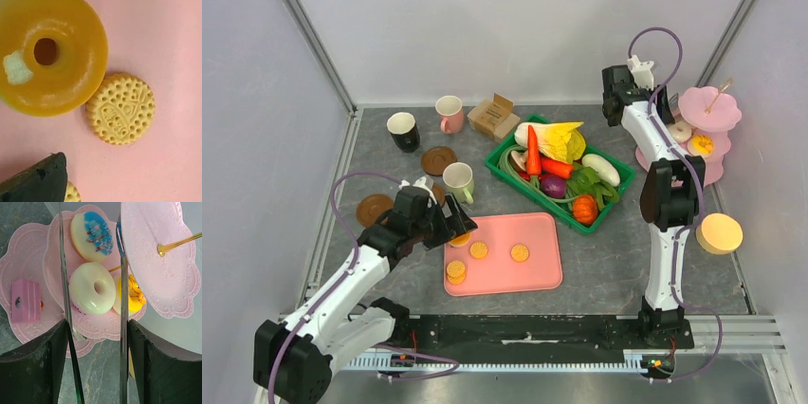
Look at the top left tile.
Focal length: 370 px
the orange donut at (41,62) depth from viewpoint: 0.198 m
further back: the spot at (167,113) or the spot at (25,197): The spot at (167,113)
farther from lens, the spot at (125,156) or the spot at (77,55): The spot at (125,156)
